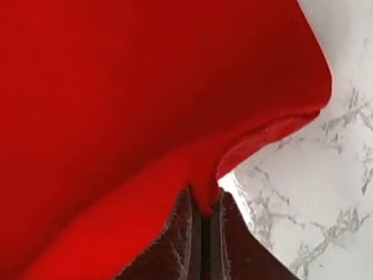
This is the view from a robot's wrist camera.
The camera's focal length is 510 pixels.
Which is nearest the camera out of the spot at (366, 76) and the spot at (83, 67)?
The spot at (366, 76)
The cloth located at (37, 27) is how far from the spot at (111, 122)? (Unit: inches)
Around 2.4 in
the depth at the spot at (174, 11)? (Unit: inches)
Around 9.3 in
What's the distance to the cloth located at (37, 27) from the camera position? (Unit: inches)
Around 10.1 in
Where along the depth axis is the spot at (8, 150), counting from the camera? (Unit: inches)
Around 11.4 in
